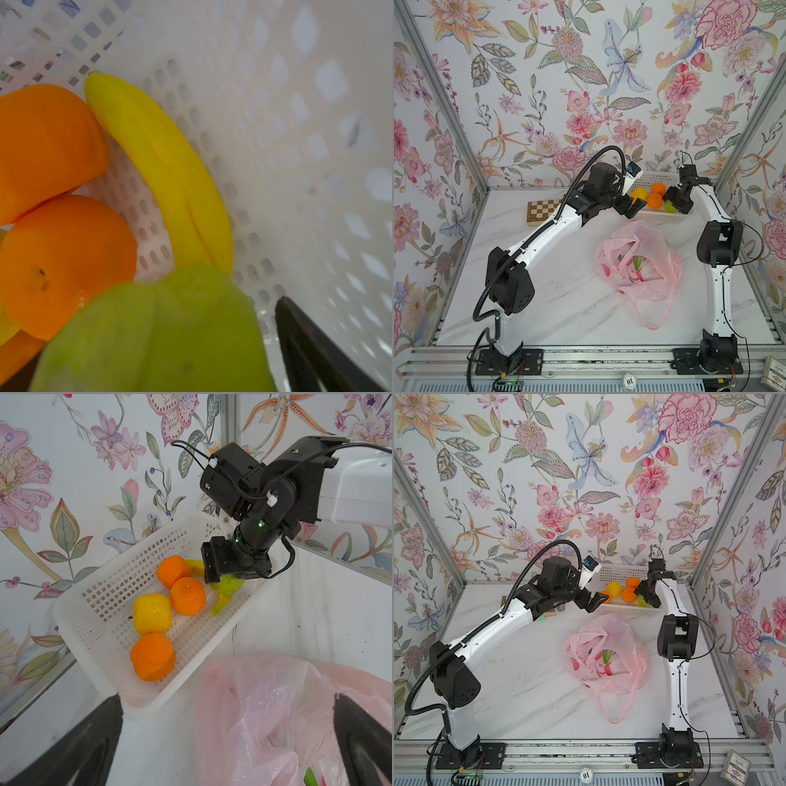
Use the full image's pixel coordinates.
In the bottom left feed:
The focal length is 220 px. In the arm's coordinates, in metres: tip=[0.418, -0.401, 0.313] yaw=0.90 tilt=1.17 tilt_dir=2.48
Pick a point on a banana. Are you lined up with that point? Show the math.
Banana: pixel (220, 605)
Where the gripper would land if it went straight down: (233, 751)
Gap right in the picture ≈ -0.023 m
Gap up in the picture ≈ 0.238 m
Picture right, in the arm's axes = (cos(yaw), sin(yaw)) = (cos(0.90), sin(0.90)) = (0.622, 0.783)
Picture up, in the arm's axes = (-sin(yaw), cos(yaw)) = (-0.783, 0.622)
Move = gap right · picture right + gap up · picture up = -0.023 · (0.622, 0.783) + 0.238 · (-0.783, 0.622) = (-0.201, 0.130) m
New position = tip + move = (0.418, -0.401) + (-0.201, 0.130) = (0.217, -0.271) m
Distance to move = √((-0.201)² + 0.130²) = 0.239 m
Lined up (within 0.02 m)? 0.239 ≥ 0.02, so no
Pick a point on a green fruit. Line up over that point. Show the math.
Green fruit: pixel (228, 587)
Where the gripper would land if it went straight down: (233, 751)
Gap right in the picture ≈ -0.005 m
Gap up in the picture ≈ 0.243 m
Picture right, in the arm's axes = (cos(yaw), sin(yaw)) = (cos(0.90), sin(0.90)) = (0.622, 0.783)
Picture up, in the arm's axes = (-sin(yaw), cos(yaw)) = (-0.783, 0.622)
Move = gap right · picture right + gap up · picture up = -0.005 · (0.622, 0.783) + 0.243 · (-0.783, 0.622) = (-0.193, 0.147) m
New position = tip + move = (0.418, -0.401) + (-0.193, 0.147) = (0.225, -0.254) m
Distance to move = √((-0.193)² + 0.147²) = 0.243 m
Lined up already (within 0.02 m)? 0.243 ≥ 0.02, so no
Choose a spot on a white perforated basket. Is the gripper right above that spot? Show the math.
White perforated basket: pixel (120, 577)
Where the gripper would land if it went straight down: (233, 751)
Gap right in the picture ≈ -0.221 m
Gap up in the picture ≈ 0.273 m
Picture right, in the arm's axes = (cos(yaw), sin(yaw)) = (cos(0.90), sin(0.90)) = (0.622, 0.783)
Picture up, in the arm's axes = (-sin(yaw), cos(yaw)) = (-0.783, 0.622)
Move = gap right · picture right + gap up · picture up = -0.221 · (0.622, 0.783) + 0.273 · (-0.783, 0.622) = (-0.351, -0.003) m
New position = tip + move = (0.418, -0.401) + (-0.351, -0.003) = (0.067, -0.404) m
Distance to move = √((-0.351)² + (-0.003)²) = 0.351 m
Lined up (within 0.02 m)? 0.351 ≥ 0.02, so no
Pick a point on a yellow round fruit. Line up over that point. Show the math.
Yellow round fruit: pixel (151, 613)
Where the gripper would land if it went straight down: (233, 751)
Gap right in the picture ≈ -0.141 m
Gap up in the picture ≈ 0.194 m
Picture right, in the arm's axes = (cos(yaw), sin(yaw)) = (cos(0.90), sin(0.90)) = (0.622, 0.783)
Picture up, in the arm's axes = (-sin(yaw), cos(yaw)) = (-0.783, 0.622)
Move = gap right · picture right + gap up · picture up = -0.141 · (0.622, 0.783) + 0.194 · (-0.783, 0.622) = (-0.240, 0.010) m
New position = tip + move = (0.418, -0.401) + (-0.240, 0.010) = (0.178, -0.391) m
Distance to move = √((-0.240)² + 0.010²) = 0.240 m
Lined up already (within 0.02 m)? 0.240 ≥ 0.02, so no
